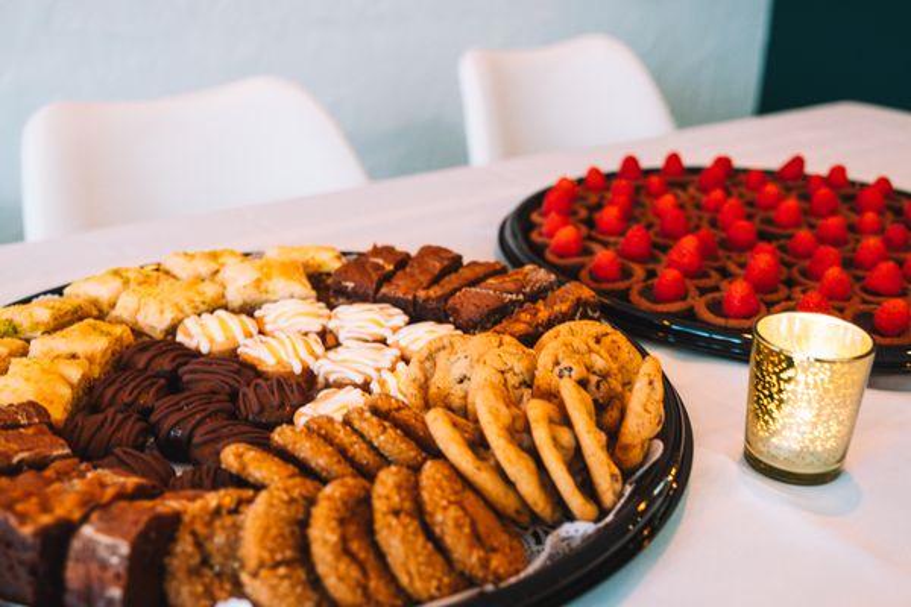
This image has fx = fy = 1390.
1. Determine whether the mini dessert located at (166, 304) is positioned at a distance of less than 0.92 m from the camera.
Yes.
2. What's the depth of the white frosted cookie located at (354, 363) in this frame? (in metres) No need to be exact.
It's roughly 0.60 m from the lens.
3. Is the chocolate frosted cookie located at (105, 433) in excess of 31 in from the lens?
No.
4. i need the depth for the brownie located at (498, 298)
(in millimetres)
Its depth is about 648 mm.
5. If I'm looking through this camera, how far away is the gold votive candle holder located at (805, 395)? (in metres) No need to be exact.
Depth: 0.53 m.
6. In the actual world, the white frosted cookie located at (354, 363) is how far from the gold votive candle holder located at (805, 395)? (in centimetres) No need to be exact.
Approximately 19 cm.
